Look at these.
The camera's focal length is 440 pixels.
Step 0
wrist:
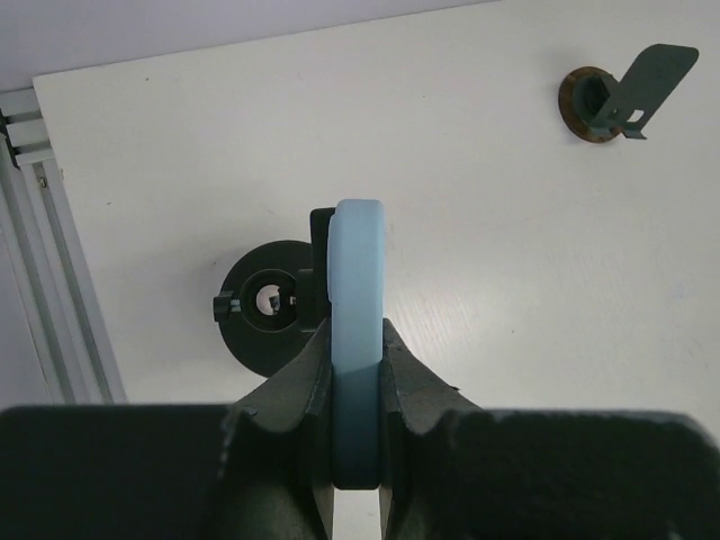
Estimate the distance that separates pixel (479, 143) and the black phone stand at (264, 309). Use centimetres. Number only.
30.6

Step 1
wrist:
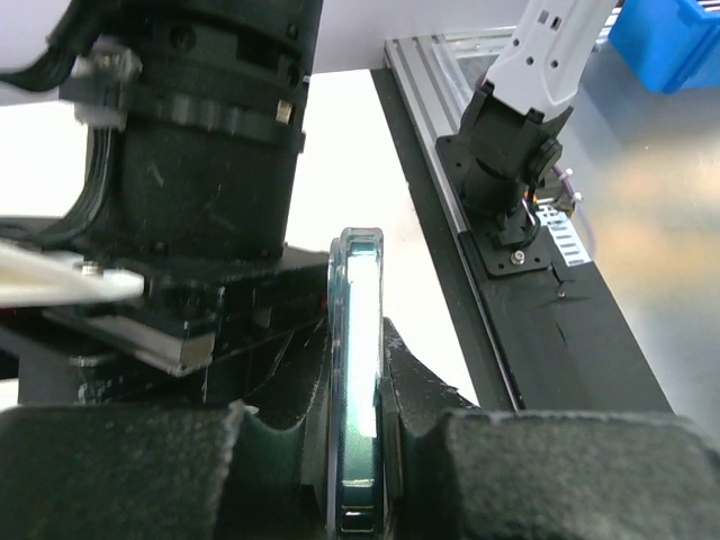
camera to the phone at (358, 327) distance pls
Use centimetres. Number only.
10.0

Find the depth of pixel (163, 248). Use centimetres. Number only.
11.1

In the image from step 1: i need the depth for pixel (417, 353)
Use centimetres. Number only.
41.2

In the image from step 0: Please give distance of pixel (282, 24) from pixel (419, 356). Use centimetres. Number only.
36.3

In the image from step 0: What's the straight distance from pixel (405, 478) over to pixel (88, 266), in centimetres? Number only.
42.1

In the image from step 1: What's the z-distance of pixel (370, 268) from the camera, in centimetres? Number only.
10.7

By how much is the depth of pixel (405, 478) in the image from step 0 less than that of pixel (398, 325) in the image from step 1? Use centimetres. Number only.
37.0

